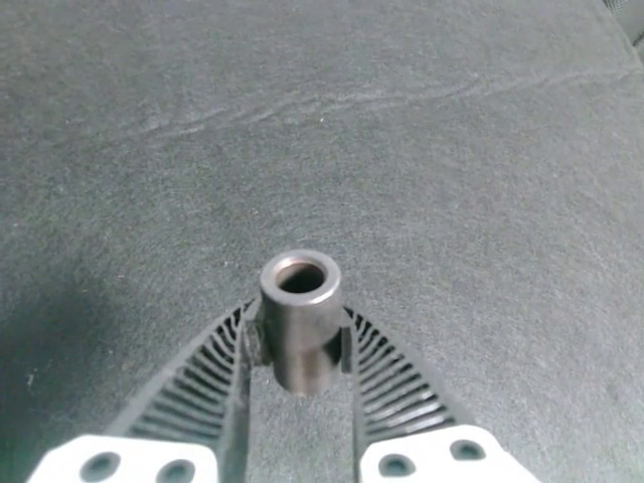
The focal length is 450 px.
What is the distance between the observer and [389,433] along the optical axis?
3.31 inches

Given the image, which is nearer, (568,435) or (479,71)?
(568,435)

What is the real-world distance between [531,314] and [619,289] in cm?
8.0

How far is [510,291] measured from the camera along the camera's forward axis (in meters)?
0.270

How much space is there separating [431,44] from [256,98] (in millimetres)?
145

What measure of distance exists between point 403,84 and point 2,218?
0.775 feet

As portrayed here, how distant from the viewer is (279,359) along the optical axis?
125 millimetres

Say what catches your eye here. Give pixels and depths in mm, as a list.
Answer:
- held sleeve [300, 303]: 109 mm

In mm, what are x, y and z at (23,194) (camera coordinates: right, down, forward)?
(-135, -21, 199)

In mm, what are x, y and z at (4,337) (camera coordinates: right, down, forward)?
(-129, 38, 178)

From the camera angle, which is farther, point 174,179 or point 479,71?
point 479,71

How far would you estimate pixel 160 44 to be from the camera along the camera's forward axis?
0.816 ft

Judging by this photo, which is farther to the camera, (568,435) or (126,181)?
(568,435)

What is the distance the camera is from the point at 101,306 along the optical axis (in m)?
0.193

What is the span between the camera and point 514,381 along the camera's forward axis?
0.248m

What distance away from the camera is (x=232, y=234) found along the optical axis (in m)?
0.224

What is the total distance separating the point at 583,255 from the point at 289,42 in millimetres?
233

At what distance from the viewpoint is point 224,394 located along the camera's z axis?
94 mm
